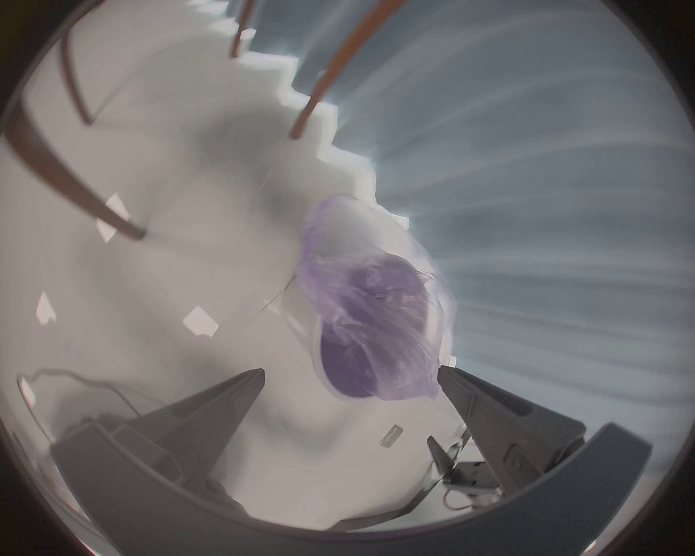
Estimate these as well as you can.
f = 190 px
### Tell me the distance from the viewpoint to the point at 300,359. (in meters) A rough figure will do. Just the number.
0.43

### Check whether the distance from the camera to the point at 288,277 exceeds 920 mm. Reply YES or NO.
NO

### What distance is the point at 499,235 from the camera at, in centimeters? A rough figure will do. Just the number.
35

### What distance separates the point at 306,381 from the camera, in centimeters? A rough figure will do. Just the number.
43

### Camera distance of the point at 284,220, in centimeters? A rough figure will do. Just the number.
40

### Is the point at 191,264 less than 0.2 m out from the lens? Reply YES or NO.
NO

